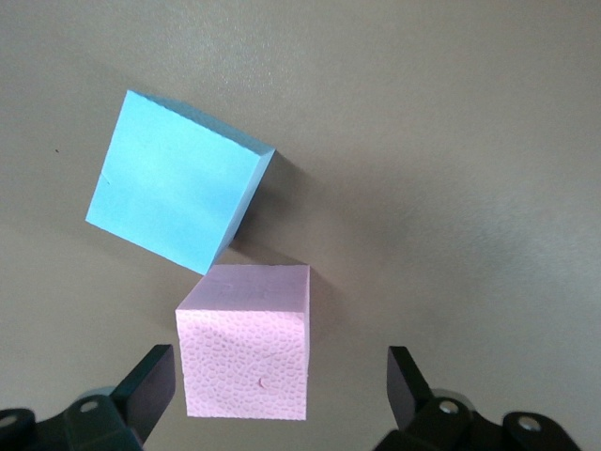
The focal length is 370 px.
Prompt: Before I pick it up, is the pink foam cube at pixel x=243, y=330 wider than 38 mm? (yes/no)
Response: Yes.

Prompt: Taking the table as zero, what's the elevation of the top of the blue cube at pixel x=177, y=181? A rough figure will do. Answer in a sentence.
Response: It reaches 60 mm.

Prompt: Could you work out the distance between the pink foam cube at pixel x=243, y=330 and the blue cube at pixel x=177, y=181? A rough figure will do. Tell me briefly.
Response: 74 mm

